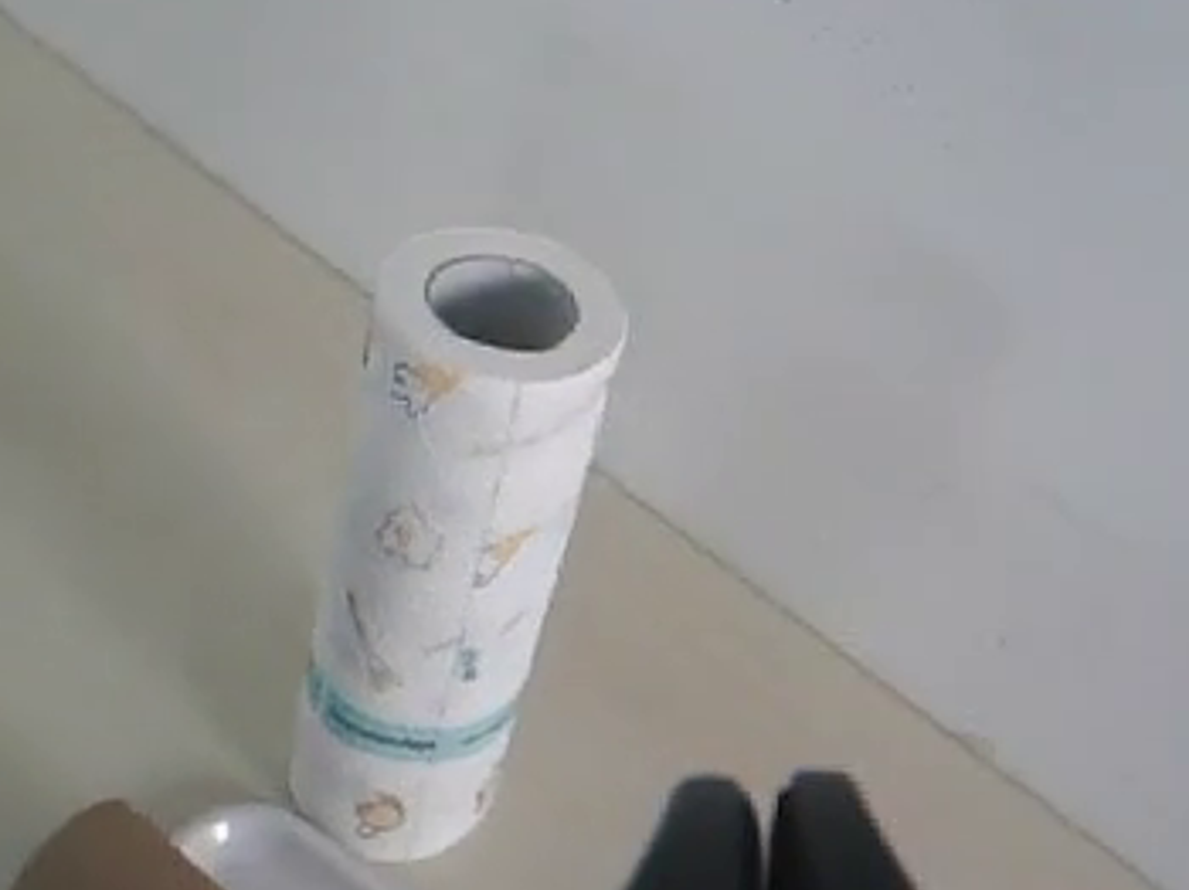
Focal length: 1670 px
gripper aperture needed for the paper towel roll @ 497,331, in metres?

~0.075 m.

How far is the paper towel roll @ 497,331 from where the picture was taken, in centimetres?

~56.8 cm.

